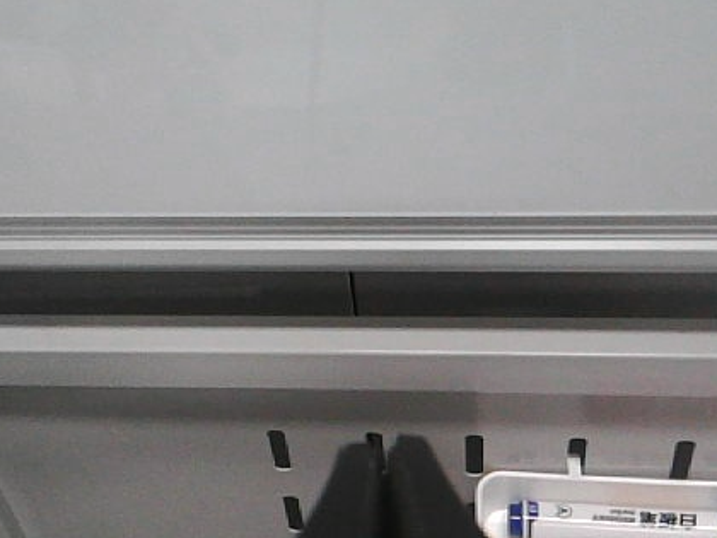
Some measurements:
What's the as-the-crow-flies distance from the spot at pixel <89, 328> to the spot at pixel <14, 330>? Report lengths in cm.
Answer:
That's roughly 2.8 cm.
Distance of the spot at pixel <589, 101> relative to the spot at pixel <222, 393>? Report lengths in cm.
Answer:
approx 17.4 cm
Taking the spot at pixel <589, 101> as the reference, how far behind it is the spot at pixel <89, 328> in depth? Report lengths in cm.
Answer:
7.4 cm more distance.
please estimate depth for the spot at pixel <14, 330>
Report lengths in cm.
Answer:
The depth is 31.6 cm.
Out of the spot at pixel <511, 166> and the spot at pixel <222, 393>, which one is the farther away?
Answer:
The spot at pixel <222, 393> is further away.
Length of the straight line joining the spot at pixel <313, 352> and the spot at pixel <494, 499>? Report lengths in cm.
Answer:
Best guess: 9.7 cm.
